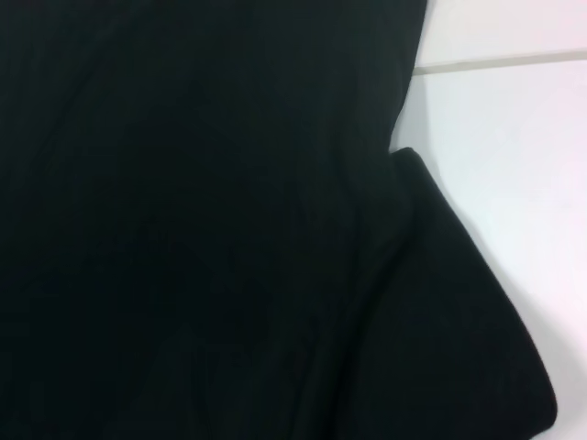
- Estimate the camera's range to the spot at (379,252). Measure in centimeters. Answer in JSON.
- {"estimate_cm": 24.2}
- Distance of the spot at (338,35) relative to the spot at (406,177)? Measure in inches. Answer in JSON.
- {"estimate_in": 4.2}
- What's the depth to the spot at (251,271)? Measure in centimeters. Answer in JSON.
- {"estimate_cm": 25.6}
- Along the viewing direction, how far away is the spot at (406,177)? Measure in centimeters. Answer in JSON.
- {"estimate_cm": 26.5}
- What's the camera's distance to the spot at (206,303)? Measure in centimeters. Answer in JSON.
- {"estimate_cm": 25.3}
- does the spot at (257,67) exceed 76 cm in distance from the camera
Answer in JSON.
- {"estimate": false}
